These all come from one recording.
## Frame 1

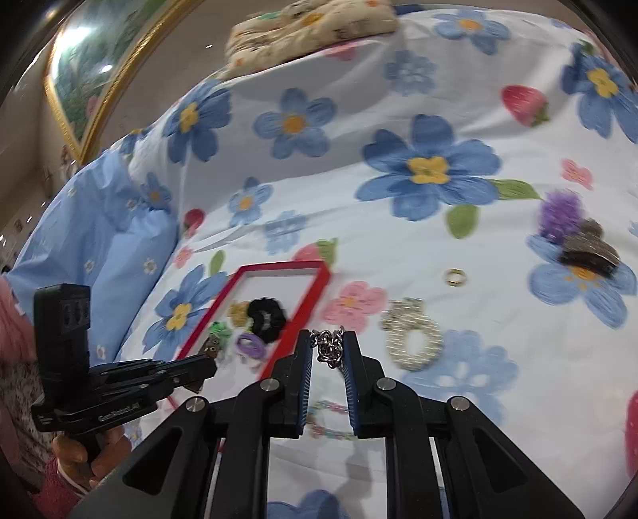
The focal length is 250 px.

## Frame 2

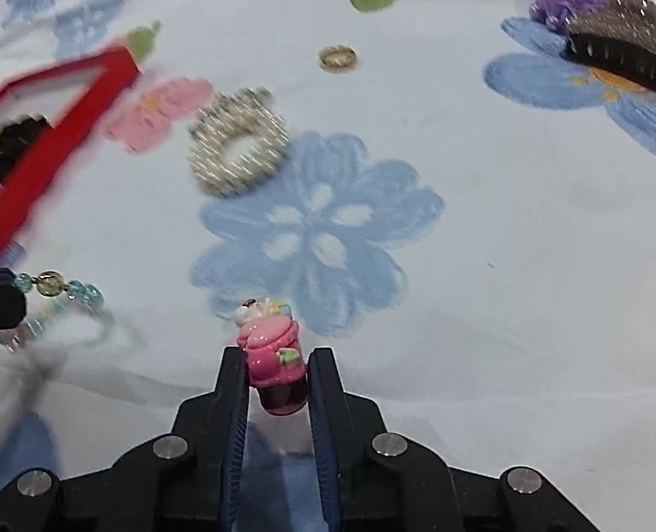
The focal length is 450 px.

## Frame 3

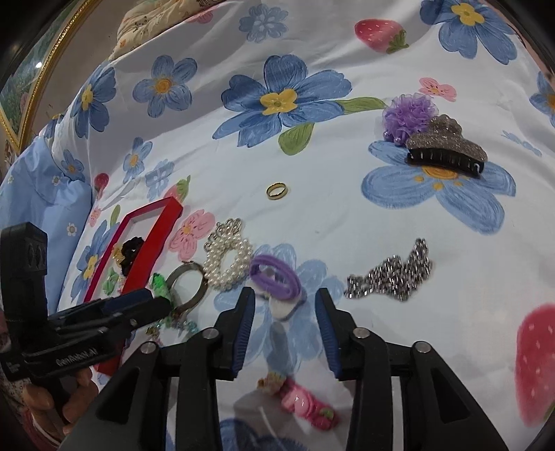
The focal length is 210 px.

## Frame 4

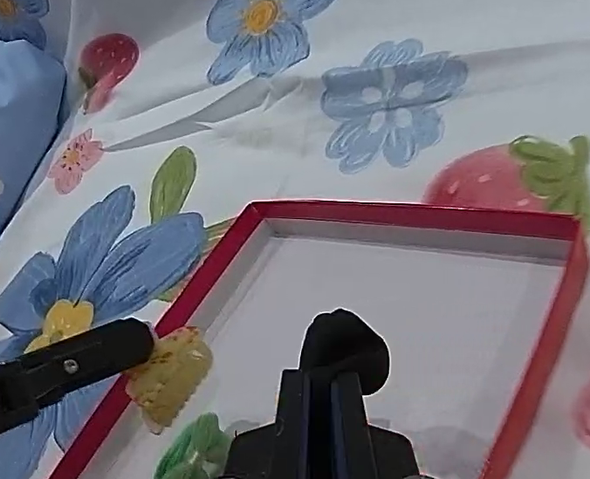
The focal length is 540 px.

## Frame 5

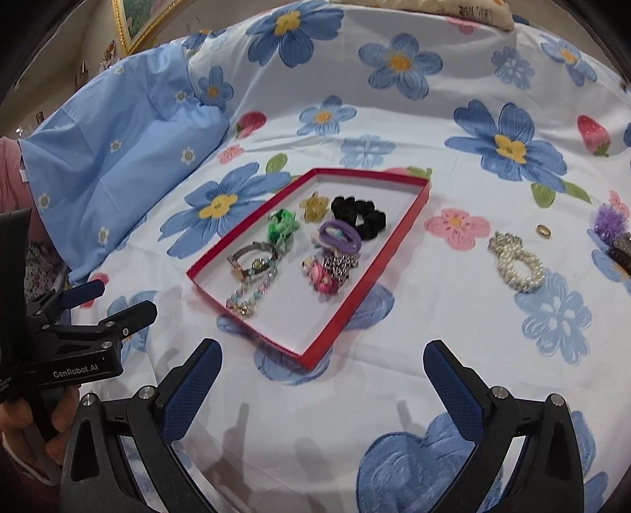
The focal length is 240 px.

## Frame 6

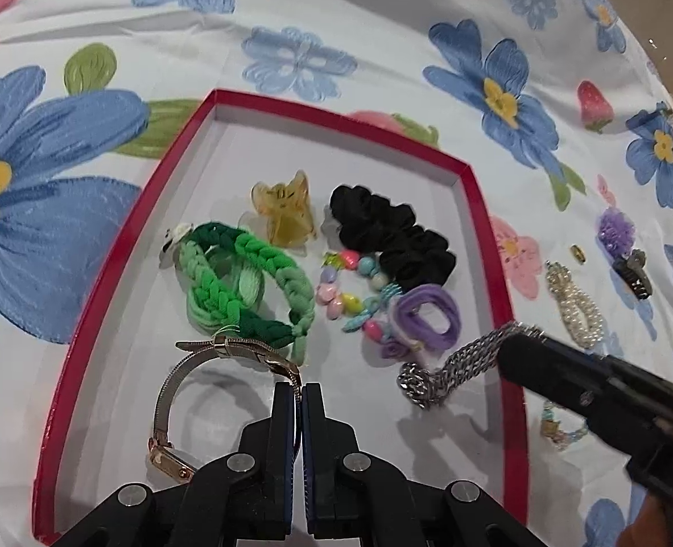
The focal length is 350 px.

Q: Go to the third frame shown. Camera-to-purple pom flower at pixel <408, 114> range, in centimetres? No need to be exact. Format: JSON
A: {"estimate_cm": 19}
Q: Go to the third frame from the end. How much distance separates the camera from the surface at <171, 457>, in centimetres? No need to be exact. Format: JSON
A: {"estimate_cm": 25}
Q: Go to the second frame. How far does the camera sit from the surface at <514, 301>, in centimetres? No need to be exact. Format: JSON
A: {"estimate_cm": 16}
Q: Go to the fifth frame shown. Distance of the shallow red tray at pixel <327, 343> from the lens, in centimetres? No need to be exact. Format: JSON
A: {"estimate_cm": 19}
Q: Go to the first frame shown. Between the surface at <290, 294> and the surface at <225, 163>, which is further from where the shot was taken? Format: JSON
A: {"estimate": "surface at <225, 163>"}
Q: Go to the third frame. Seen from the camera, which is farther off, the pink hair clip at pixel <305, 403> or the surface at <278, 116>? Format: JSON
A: {"estimate": "surface at <278, 116>"}
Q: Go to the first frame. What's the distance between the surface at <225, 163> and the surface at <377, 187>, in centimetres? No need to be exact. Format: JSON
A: {"estimate_cm": 38}
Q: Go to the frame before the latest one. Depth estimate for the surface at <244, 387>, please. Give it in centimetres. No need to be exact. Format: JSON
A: {"estimate_cm": 17}
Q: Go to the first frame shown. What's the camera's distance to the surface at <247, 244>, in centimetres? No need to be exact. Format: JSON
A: {"estimate_cm": 54}
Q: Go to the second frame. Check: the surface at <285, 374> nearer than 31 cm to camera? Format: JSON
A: {"estimate": true}
